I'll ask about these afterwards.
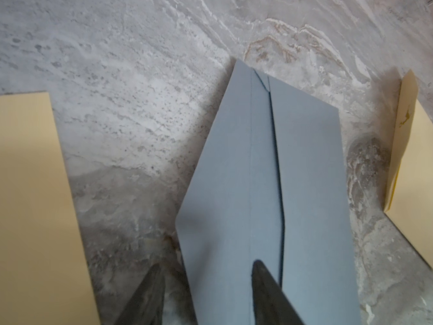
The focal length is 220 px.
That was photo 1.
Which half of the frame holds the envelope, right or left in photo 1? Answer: right
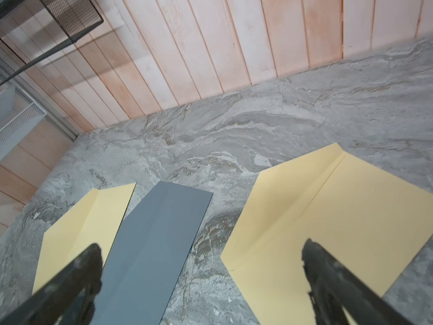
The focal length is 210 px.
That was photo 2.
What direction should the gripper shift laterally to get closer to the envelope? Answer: left
